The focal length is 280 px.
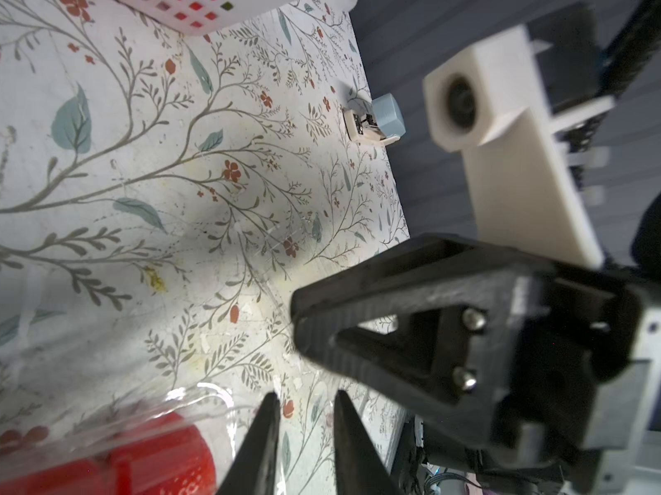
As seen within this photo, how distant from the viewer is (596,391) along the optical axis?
0.082 m

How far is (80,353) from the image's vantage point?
104mm

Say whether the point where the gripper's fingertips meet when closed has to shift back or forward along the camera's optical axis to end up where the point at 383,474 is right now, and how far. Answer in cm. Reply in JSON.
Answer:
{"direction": "back", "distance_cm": 3.1}

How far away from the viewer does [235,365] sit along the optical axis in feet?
0.549

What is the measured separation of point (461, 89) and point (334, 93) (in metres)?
0.308

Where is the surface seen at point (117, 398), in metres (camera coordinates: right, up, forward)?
(-0.093, -0.062, 0.112)

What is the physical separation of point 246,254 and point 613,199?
591 mm

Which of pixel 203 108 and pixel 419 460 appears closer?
pixel 203 108

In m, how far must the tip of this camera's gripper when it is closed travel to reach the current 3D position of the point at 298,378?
0.129

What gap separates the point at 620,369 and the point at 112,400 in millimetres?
176

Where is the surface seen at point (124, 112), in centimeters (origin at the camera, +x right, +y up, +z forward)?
(-10.8, 6.7, 13.6)

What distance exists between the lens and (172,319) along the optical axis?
0.138 m

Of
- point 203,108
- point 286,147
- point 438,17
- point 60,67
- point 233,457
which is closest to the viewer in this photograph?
point 60,67

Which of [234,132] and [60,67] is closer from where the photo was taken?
[60,67]

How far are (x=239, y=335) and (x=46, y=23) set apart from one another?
0.570 ft

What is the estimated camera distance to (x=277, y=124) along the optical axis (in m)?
0.253

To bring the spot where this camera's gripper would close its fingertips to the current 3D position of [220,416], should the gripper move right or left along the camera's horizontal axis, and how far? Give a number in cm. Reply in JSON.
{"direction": "left", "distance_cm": 5.4}

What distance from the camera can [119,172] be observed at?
128 millimetres

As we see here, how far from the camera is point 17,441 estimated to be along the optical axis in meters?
0.085

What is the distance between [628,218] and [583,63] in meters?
0.559

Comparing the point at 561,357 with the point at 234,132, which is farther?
the point at 234,132

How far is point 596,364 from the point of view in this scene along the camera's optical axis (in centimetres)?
8.6

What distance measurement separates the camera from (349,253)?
329 millimetres

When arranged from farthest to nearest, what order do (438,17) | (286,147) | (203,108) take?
(438,17), (286,147), (203,108)

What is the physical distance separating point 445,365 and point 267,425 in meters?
0.063

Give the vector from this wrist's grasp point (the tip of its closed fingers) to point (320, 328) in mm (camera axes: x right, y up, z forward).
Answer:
(5, 25, 0)

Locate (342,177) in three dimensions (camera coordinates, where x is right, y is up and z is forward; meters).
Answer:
(0.014, 0.083, 0.353)
